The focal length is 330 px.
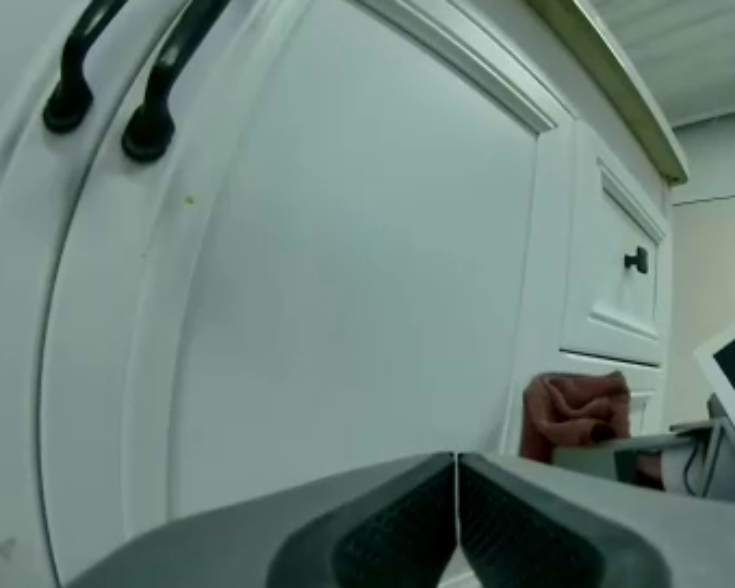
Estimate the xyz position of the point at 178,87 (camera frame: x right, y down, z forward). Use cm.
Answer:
(-8.1, -8.2, 11.9)

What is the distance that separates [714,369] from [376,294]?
0.505 feet

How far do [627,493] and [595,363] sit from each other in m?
0.233

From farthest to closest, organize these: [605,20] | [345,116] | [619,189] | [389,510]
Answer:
[605,20], [619,189], [345,116], [389,510]

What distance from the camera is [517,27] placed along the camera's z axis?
214mm

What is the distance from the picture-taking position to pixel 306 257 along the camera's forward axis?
0.482 feet

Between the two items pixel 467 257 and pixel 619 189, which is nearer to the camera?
pixel 467 257

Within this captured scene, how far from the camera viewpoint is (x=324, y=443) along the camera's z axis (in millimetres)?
148

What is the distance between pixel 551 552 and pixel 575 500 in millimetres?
14

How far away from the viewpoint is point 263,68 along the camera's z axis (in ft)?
0.445

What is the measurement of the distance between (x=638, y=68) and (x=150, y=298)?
10.510 feet

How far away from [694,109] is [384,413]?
3.462m

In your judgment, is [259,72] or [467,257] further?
[467,257]

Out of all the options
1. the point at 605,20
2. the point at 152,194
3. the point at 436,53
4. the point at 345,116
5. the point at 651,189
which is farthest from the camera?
the point at 605,20

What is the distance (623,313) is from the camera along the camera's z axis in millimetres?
278

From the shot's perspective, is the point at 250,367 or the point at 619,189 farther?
the point at 619,189

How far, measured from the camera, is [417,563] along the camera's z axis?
8.1 centimetres

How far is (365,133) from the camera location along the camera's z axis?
16.0cm

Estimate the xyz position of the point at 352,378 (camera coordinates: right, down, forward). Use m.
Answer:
(-0.008, 0.040, 0.155)

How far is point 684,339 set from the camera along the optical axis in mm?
1431

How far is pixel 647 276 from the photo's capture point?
0.319m

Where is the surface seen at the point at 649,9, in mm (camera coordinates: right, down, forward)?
(1742, -1970, 1223)

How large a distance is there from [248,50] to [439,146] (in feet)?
0.369
